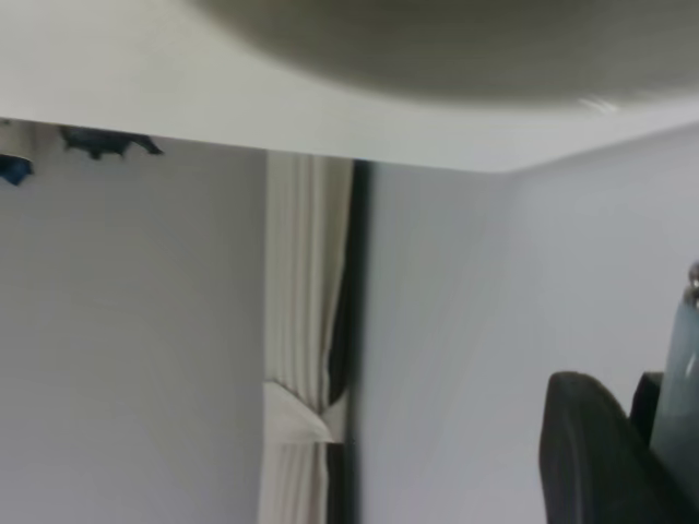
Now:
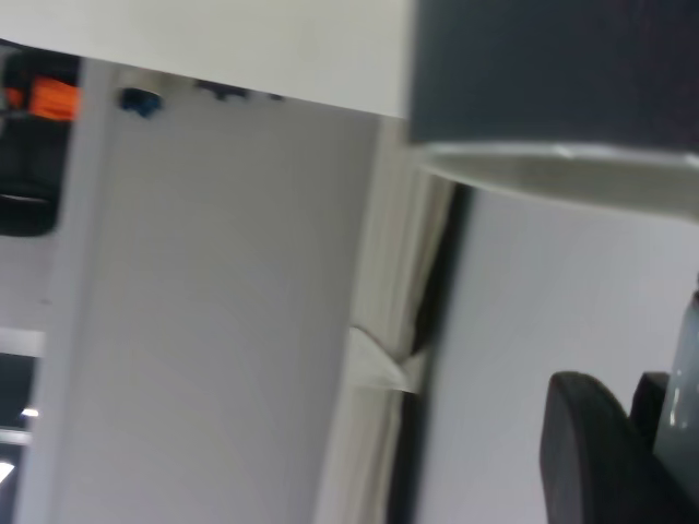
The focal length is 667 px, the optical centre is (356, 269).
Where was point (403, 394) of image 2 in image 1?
[328, 446]
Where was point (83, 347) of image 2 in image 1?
out of view
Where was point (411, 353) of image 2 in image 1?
[330, 402]
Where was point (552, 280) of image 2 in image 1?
[461, 303]
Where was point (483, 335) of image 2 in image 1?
[401, 370]
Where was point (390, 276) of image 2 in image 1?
[300, 323]
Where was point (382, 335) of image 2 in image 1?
[299, 387]
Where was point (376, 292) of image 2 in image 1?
[287, 341]
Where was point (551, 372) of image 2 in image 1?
[473, 397]
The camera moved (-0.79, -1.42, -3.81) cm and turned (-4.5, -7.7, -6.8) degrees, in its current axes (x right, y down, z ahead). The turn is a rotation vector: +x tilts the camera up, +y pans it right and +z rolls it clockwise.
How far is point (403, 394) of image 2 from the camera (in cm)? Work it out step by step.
Same point in image 1: (328, 446)
Lens distortion: small
Corrected for the turn = (328, 446) rotated by (4.5, 7.7, 6.8) degrees = (400, 392)
Shift in x = 400 - 403 = -3 px, too small to triangulate
Depth ≈ 124.9 cm
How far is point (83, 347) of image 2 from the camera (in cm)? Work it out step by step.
Same point in image 1: out of view, so can't triangulate
Depth ≈ 148.4 cm
